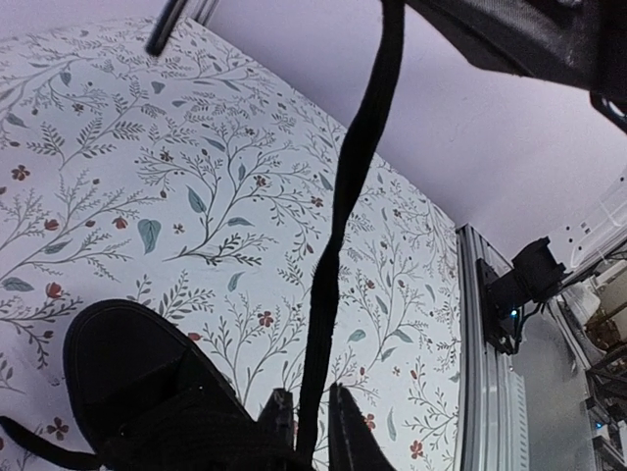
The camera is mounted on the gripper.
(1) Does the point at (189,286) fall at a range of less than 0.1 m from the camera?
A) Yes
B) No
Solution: B
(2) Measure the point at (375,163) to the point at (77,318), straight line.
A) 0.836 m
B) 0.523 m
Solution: B
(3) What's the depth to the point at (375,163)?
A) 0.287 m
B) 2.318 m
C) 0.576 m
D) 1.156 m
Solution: C
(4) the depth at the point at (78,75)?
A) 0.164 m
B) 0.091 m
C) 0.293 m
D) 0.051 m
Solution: C
